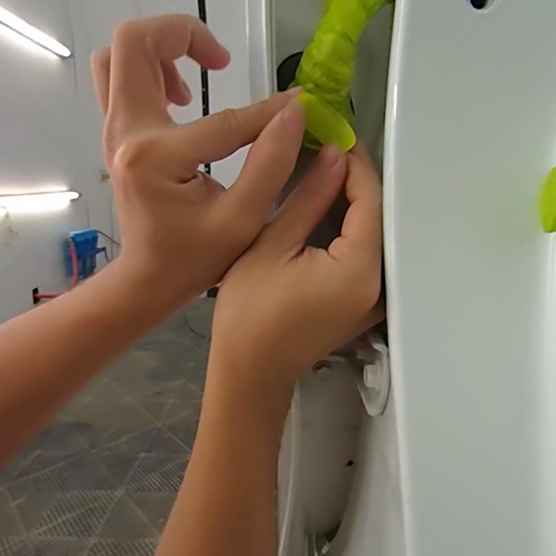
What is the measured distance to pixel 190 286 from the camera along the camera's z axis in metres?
0.22

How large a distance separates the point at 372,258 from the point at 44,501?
170.6cm

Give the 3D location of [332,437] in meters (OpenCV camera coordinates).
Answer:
(0.044, 0.128, 0.334)

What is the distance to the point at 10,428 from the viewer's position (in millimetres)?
228

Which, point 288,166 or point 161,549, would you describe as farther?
point 161,549

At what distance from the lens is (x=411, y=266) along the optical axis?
0.18m

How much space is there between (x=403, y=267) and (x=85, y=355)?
172 mm

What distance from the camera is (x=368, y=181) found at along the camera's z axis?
0.668ft

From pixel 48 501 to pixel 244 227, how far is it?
1.67 metres

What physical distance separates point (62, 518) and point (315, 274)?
157.8 cm

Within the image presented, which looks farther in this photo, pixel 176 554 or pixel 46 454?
pixel 46 454

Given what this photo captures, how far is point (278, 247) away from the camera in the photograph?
205mm

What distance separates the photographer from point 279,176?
19.8 cm

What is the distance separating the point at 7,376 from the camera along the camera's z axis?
222 mm

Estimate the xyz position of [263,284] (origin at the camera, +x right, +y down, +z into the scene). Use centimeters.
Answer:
(-0.7, 0.3, 19.9)

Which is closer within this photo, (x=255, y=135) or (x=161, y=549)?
(x=255, y=135)

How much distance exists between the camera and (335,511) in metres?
0.35

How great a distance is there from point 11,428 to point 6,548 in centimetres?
141.8

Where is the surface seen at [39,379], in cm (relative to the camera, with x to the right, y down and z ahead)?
(-12.5, 5.4, 22.7)

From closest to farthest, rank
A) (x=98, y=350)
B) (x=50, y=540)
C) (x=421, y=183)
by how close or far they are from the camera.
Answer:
(x=421, y=183) → (x=98, y=350) → (x=50, y=540)

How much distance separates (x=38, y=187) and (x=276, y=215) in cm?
235.8

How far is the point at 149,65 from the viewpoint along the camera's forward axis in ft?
0.63

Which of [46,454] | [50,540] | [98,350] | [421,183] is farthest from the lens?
[46,454]
